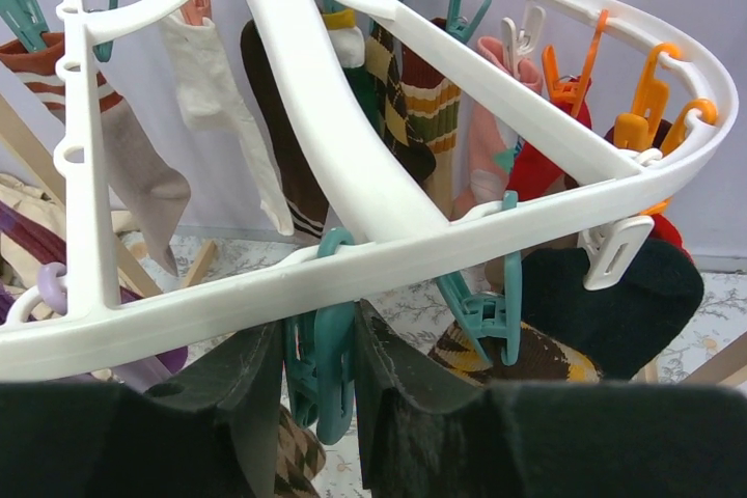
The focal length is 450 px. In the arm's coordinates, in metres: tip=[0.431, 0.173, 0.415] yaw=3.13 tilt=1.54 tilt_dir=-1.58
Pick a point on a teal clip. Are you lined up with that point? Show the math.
Teal clip: at (333, 379)
Where the gripper would land if lowered vertically: (319, 309)
Gap right in the picture ≈ 0.005 m
Gap up in the picture ≈ -0.028 m
Picture right, in the arm's axes = (cos(yaw), sin(yaw)) = (cos(3.13), sin(3.13)) = (-1.000, 0.012)
Picture up, in the arm's axes = (-sin(yaw), cos(yaw)) = (-0.012, -1.000)
Move = gap right × picture right + gap up × picture up = 0.005 × (-1.000, 0.012) + (-0.028) × (-0.012, -1.000) = (-0.005, 0.028) m
New position = tip + move = (0.431, 0.173) + (-0.005, 0.028) = (0.426, 0.201) m
Length of the move = √((-0.005)² + 0.028²) = 0.028 m
Lined up (within 0.02 m)? 0.028 ≥ 0.02, so no
